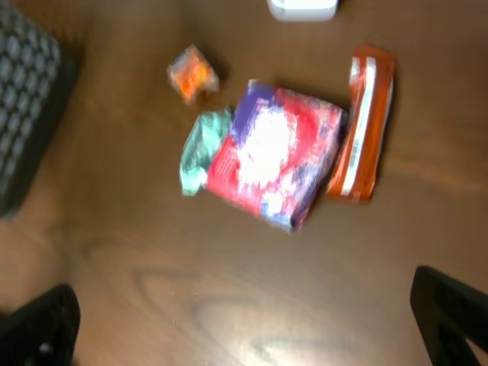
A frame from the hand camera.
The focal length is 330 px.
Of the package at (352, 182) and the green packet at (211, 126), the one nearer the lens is the package.
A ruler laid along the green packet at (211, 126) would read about 4.3 inches.
